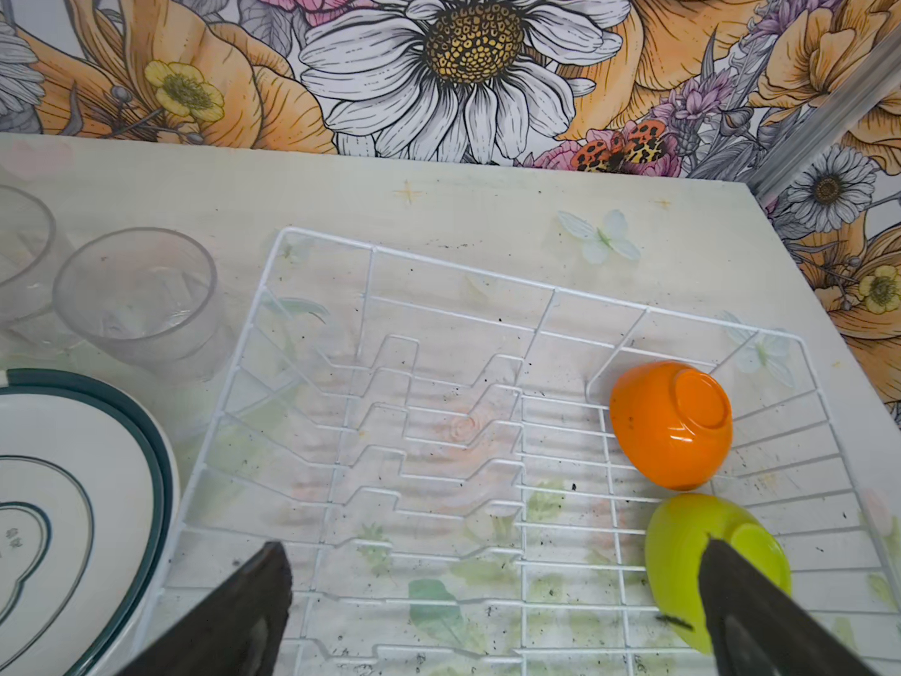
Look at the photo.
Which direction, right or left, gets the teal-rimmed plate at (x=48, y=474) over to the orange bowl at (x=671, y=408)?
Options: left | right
right
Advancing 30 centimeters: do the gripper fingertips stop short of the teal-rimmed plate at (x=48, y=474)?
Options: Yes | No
No
